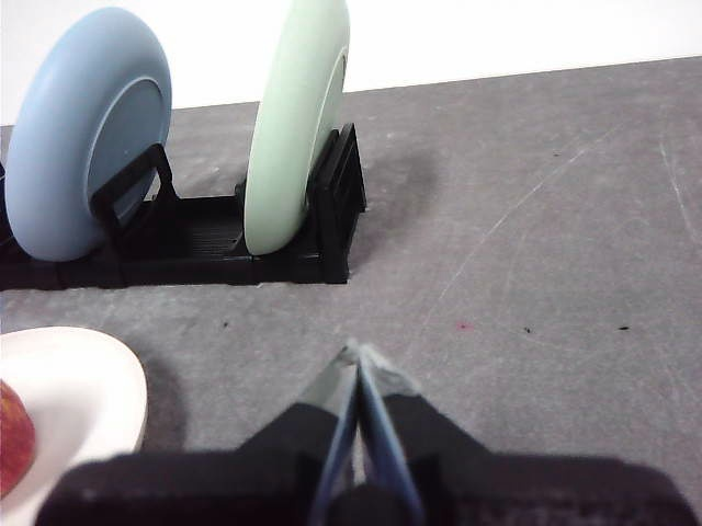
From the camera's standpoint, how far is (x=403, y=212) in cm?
42.9

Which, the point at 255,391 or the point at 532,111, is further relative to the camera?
the point at 532,111

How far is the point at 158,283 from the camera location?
15.28 inches

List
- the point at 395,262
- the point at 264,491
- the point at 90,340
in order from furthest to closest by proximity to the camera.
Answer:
the point at 395,262 → the point at 90,340 → the point at 264,491

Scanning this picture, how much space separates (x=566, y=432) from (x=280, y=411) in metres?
0.146

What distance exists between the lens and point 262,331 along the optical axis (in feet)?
1.076

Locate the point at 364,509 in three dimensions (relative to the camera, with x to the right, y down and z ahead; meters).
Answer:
(0.001, 0.039, 0.079)

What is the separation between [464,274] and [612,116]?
0.311 meters

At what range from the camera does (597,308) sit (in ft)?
0.986

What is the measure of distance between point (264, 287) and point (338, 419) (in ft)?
0.940

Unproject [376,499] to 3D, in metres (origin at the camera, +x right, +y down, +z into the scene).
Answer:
(0.003, 0.039, 0.082)

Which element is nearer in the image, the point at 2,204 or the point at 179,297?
the point at 179,297

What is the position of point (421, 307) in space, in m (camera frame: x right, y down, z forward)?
(0.041, 0.030, 0.324)

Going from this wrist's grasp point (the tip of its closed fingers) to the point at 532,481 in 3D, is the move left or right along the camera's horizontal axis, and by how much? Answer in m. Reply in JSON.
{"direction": "right", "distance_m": 0.019}

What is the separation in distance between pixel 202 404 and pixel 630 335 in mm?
245

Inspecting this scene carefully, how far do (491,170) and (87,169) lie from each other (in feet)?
1.107

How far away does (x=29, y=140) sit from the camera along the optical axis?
289 millimetres

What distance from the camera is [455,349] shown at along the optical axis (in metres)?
0.291

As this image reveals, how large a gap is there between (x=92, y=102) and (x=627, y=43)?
651 millimetres

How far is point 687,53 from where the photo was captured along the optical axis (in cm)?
65.0

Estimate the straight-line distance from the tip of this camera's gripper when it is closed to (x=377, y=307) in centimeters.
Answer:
19.8

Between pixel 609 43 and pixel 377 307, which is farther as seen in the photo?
pixel 609 43

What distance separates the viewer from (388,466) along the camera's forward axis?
8.7cm

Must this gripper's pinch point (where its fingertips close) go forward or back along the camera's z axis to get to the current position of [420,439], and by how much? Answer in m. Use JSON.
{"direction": "back", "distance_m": 0.051}

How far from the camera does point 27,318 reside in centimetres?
37.6

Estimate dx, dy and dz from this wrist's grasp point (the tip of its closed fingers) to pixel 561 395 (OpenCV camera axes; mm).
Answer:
(103, 43, 120)

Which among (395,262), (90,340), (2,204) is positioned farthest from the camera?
(2,204)
